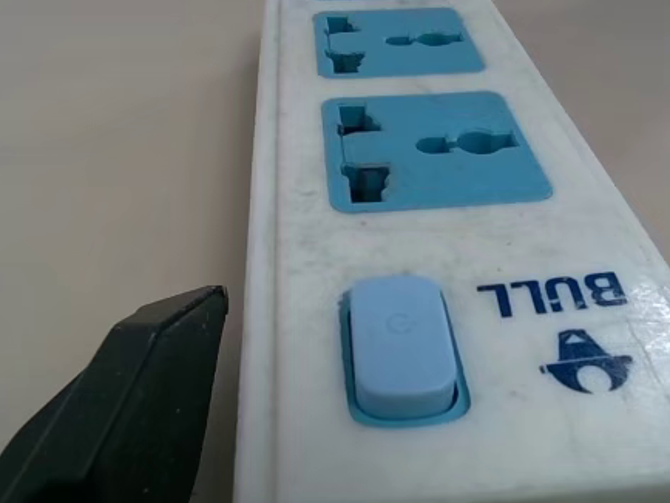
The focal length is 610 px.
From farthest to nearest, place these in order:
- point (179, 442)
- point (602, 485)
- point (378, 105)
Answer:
point (378, 105) → point (179, 442) → point (602, 485)

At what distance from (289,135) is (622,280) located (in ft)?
0.193

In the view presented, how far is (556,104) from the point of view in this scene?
0.362 ft

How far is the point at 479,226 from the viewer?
8.5 centimetres

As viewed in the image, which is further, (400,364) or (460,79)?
(460,79)

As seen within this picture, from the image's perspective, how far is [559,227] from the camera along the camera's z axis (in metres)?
0.084

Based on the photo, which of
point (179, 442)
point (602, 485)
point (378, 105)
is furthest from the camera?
point (378, 105)

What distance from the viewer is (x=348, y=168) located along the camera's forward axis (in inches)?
3.89

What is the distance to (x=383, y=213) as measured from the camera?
0.089m

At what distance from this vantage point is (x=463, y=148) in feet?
0.343

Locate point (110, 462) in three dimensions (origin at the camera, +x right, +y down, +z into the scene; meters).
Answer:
(-0.023, 0.021, 0.062)

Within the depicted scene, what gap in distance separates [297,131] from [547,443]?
0.067 m

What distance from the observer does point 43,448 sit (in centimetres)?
6.1

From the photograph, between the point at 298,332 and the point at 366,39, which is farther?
the point at 366,39

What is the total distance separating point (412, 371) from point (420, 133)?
0.051 metres

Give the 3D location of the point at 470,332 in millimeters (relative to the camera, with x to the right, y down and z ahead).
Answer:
(16, 10, 72)

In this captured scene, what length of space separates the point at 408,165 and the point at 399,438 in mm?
48

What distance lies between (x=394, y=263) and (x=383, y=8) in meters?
0.087

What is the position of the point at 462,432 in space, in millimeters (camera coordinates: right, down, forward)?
(13, 19, 63)

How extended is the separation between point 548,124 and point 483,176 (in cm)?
2.1

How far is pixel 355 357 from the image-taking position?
6.7 cm

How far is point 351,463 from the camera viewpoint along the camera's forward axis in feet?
0.201

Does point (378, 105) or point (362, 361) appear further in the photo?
point (378, 105)
